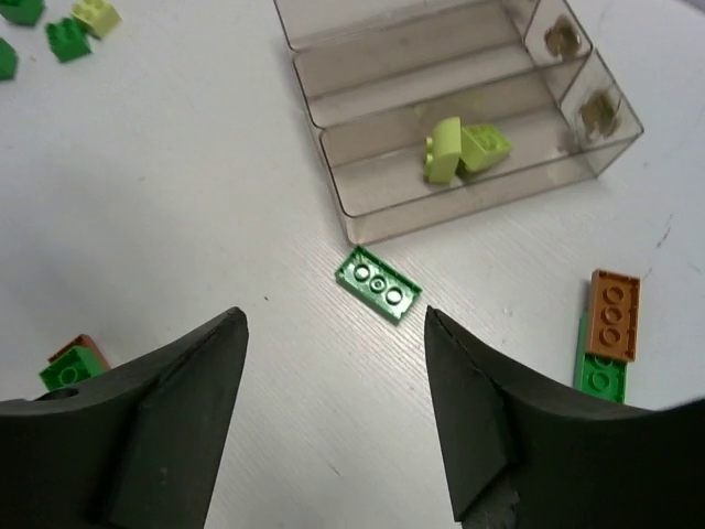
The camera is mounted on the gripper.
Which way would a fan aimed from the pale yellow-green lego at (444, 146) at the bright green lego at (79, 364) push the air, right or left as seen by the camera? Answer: Left.
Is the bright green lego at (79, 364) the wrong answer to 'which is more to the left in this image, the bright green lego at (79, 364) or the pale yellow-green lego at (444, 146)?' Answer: No.
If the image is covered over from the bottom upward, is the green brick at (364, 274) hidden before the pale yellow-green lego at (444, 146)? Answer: Yes.
